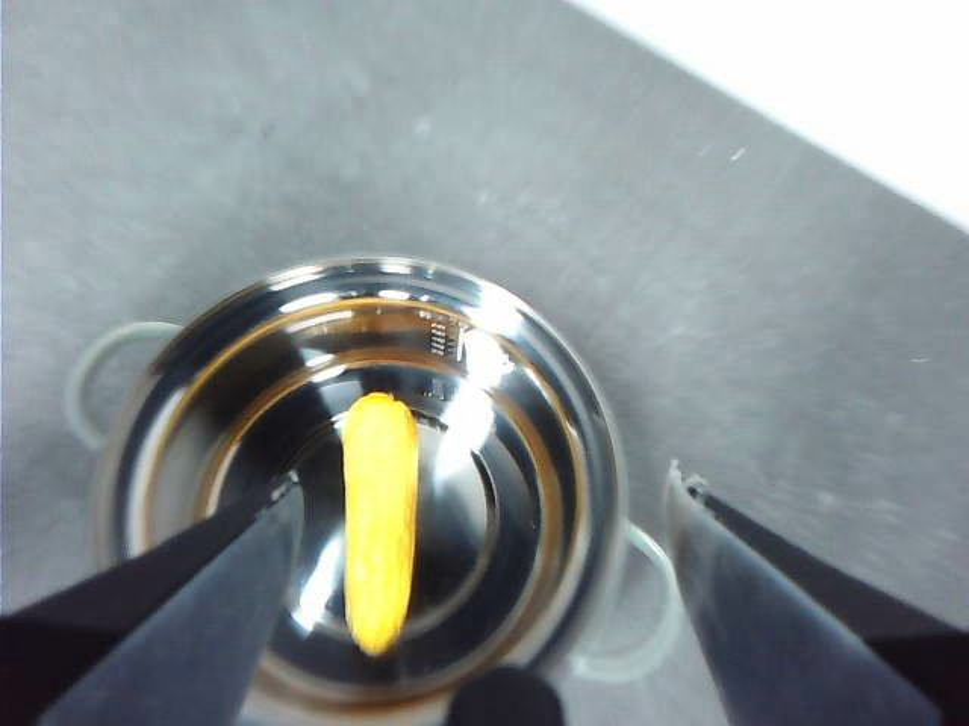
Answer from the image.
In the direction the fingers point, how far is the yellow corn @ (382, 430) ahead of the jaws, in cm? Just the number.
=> 21.8
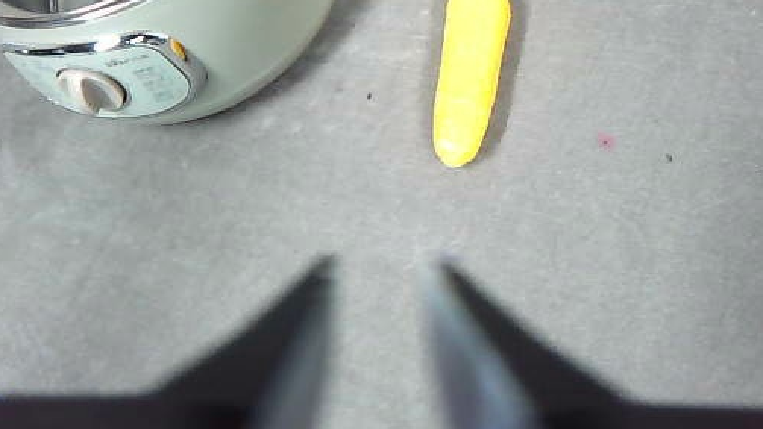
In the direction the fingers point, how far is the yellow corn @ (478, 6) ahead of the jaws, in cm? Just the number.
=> 32.9
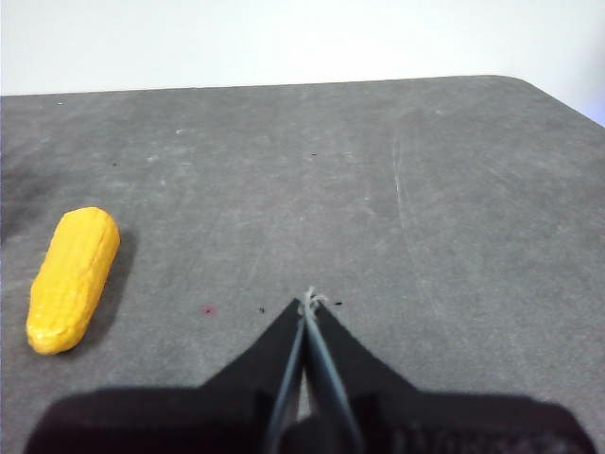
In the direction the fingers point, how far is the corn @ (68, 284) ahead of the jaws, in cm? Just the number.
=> 13.2
